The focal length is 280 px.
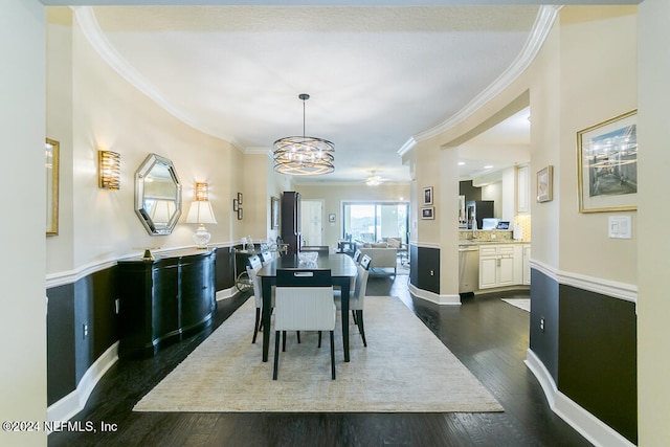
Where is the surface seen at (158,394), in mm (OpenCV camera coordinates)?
(-1292, 1250, 2037)

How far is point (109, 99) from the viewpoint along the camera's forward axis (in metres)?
2.48

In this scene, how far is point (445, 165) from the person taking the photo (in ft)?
14.3

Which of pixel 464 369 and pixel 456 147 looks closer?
pixel 464 369

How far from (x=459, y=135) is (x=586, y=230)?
2513mm

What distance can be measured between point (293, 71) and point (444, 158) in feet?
8.96

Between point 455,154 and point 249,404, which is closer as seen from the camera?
point 249,404

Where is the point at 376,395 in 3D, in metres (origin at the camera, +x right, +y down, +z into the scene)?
(0.30, 1.25, 2.03)

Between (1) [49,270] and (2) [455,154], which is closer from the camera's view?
(1) [49,270]

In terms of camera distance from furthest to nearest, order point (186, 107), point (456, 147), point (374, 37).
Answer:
point (456, 147), point (186, 107), point (374, 37)

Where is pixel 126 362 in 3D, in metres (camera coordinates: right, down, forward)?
(-1.88, 1.25, 2.50)

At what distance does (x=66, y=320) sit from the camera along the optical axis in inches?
73.8

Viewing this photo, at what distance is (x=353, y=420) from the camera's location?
1.79 metres

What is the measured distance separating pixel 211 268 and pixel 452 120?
12.5ft

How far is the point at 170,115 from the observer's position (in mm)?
3488

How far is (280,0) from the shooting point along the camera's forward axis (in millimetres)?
1166

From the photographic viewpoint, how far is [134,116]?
9.37 ft

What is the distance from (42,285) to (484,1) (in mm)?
2147

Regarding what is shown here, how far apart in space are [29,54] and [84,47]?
1476mm

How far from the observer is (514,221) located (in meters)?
5.74

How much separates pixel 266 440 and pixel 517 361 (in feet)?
7.38

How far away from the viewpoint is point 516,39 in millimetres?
2232

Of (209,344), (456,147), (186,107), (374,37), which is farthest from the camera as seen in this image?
(456,147)
